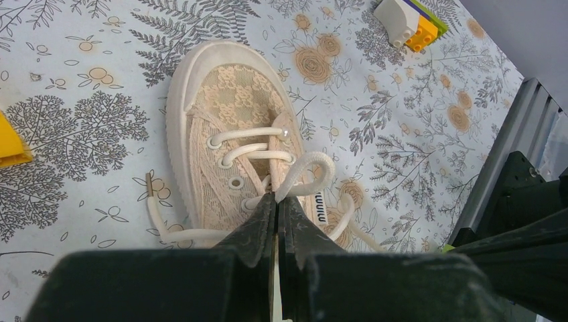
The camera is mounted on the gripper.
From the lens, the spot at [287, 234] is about 9.0 centimeters away.
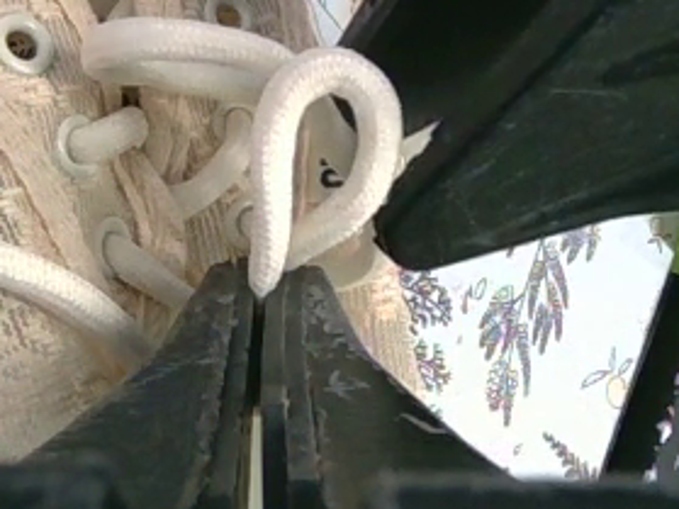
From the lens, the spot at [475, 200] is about 12.9 centimeters away.
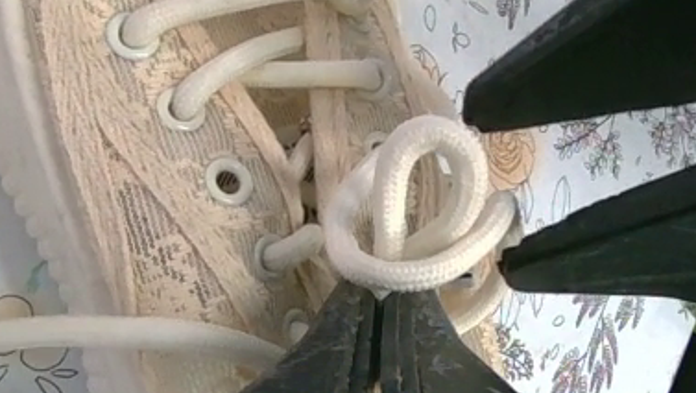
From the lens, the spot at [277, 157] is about 15.1 centimeters away.
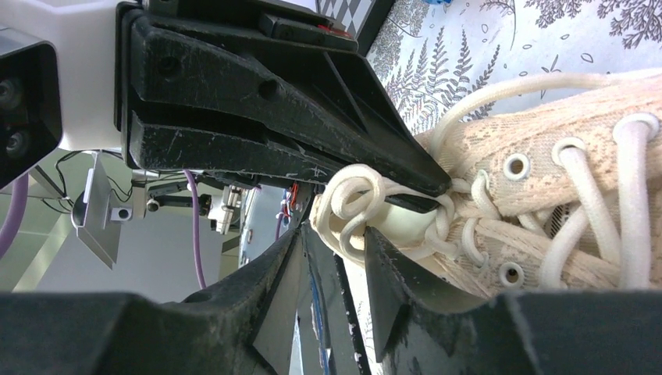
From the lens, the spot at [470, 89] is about 22.1 centimeters away.
